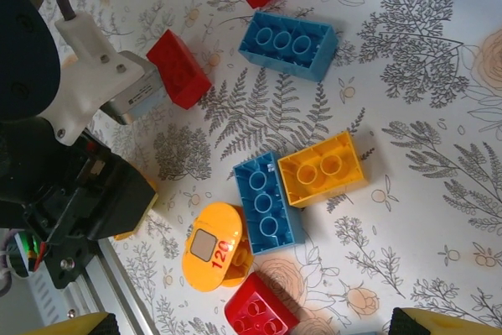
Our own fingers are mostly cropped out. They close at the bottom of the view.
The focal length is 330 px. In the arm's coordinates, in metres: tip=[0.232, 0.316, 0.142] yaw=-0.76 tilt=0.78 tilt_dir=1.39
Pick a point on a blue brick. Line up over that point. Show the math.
Blue brick: pixel (273, 222)
Where the gripper would land: (352, 290)
Error right in the image ~ -0.044 m
Error up in the image ~ 0.045 m
Image right, in the arm's axes = (cos(yaw), sin(yaw)) = (cos(-0.76), sin(-0.76)) = (0.725, -0.689)
Image up, in the arm's axes = (-sin(yaw), cos(yaw)) = (0.689, 0.725)
Move = error right * image right + error up * image up = -0.044 * (0.725, -0.689) + 0.045 * (0.689, 0.725) = (-0.001, 0.063) m
Goal = tip + move = (0.232, 0.316) + (-0.001, 0.063) = (0.231, 0.379) m
Distance to move = sqrt((-0.001)**2 + 0.063**2) = 0.063 m
Lined up before the move (within 0.02 m)? 0.063 >= 0.02, so no
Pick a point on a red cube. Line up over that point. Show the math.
Red cube: pixel (185, 80)
Where the gripper would land: (352, 290)
Error right in the image ~ -0.115 m
Error up in the image ~ 0.167 m
Image right, in the arm's axes = (cos(yaw), sin(yaw)) = (cos(-0.76), sin(-0.76)) = (0.725, -0.689)
Image up, in the arm's axes = (-sin(yaw), cos(yaw)) = (0.689, 0.725)
Move = error right * image right + error up * image up = -0.115 * (0.725, -0.689) + 0.167 * (0.689, 0.725) = (0.032, 0.200) m
Goal = tip + move = (0.232, 0.316) + (0.032, 0.200) = (0.264, 0.516) m
Distance to move = sqrt(0.032**2 + 0.200**2) = 0.203 m
Lined up before the move (within 0.02 m)? 0.203 >= 0.02, so no
